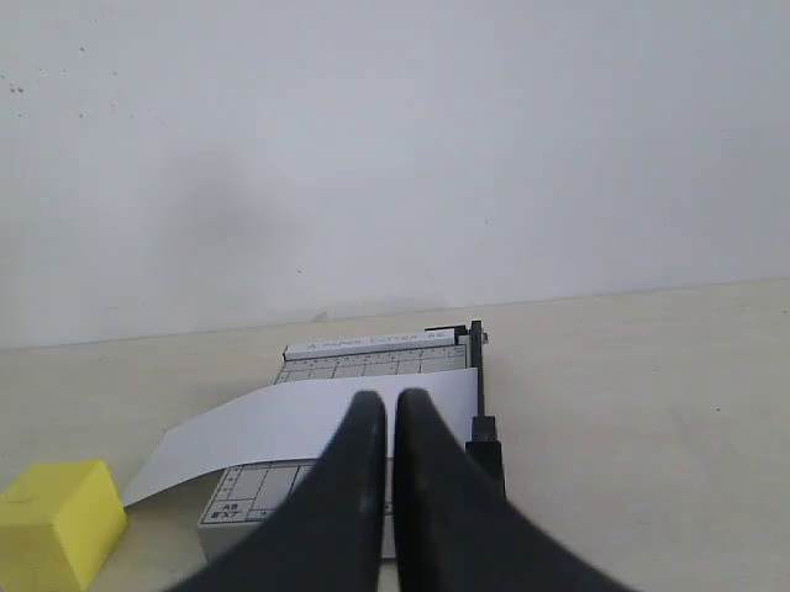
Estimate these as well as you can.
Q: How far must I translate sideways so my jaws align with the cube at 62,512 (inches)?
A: 8.2 to the left
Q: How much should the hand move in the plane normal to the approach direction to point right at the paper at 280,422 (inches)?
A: 3.3 to the left / 8.1 down
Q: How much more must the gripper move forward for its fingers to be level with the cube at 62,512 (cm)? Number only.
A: 21.4
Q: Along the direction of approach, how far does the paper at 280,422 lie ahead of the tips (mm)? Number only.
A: 305
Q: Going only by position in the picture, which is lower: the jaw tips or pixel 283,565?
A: pixel 283,565
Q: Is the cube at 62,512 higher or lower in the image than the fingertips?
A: lower
